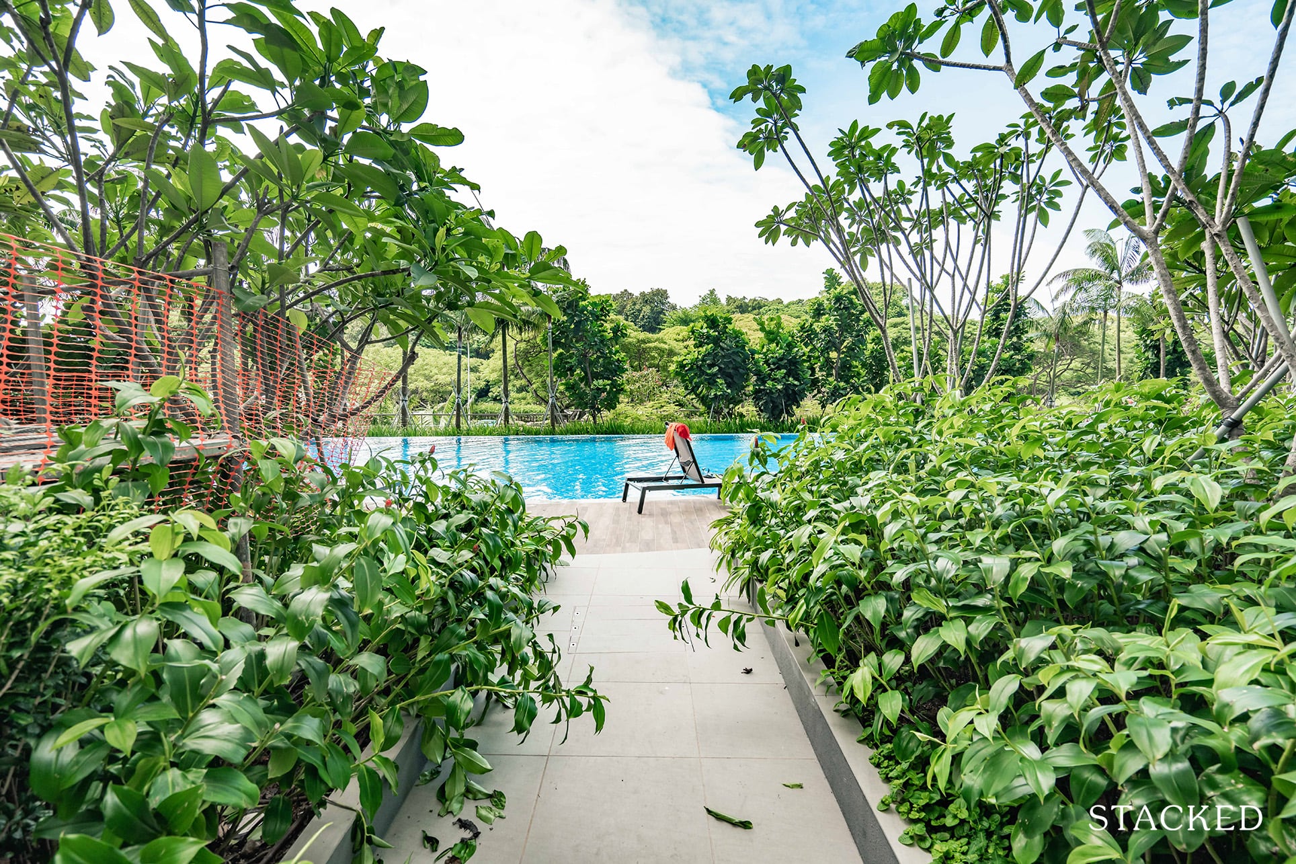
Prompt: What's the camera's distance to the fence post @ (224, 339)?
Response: 455 cm

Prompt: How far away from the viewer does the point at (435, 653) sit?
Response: 466 cm

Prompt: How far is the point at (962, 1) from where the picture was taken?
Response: 524 cm

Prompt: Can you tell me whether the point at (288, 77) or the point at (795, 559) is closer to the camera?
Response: the point at (288, 77)

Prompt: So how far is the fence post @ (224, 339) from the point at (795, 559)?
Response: 433 cm

